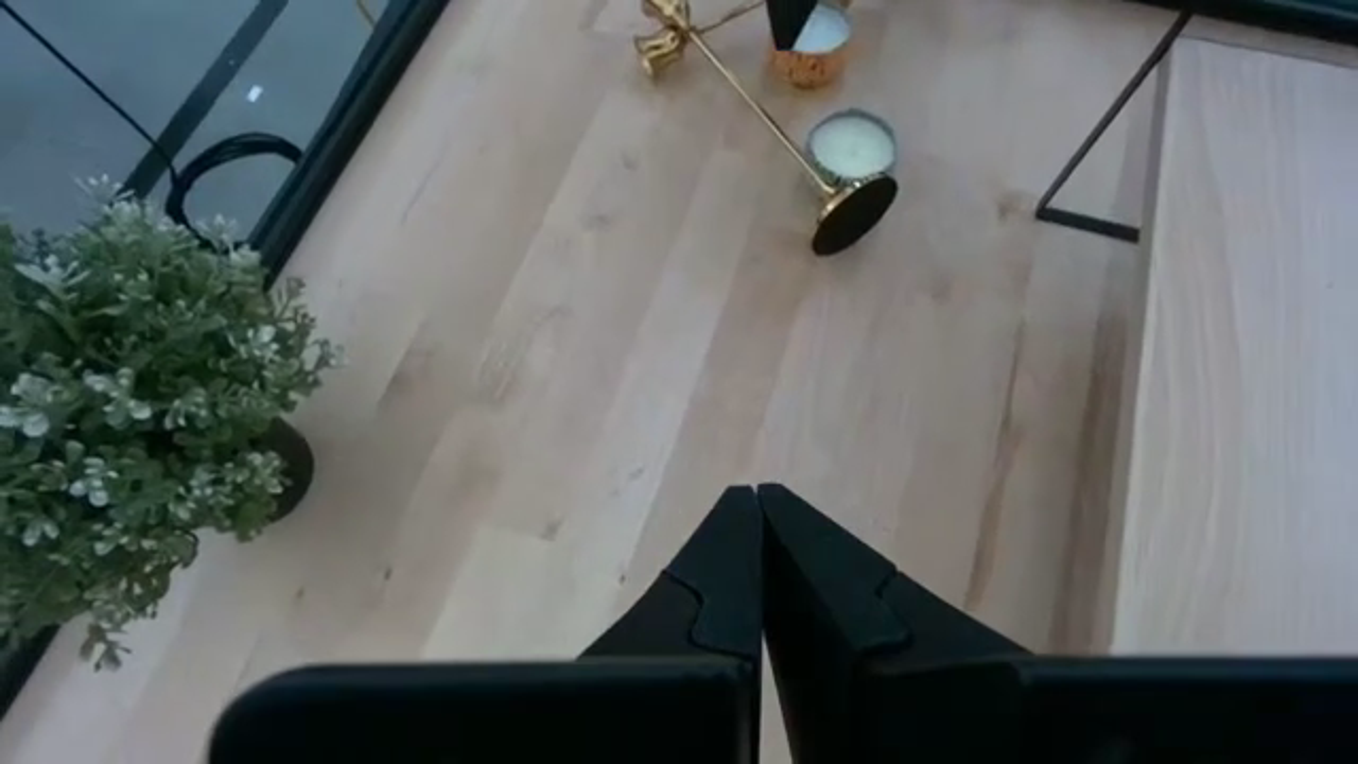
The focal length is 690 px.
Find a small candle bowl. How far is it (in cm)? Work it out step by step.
Location: (851, 141)
Edges: (810, 156), (894, 134)
Size in pixels = sqrt((894 - 810)^2 + (156 - 134)^2) = 87 px
Real size: about 5.9 cm
Distance = focal length * real size / size in pixels = 690 * 5.9 / 87 = 46.8 cm
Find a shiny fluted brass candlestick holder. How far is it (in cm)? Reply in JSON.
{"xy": [856, 200], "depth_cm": 42.3}
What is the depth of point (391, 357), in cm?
44.9
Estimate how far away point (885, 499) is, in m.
0.407
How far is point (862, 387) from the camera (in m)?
0.433
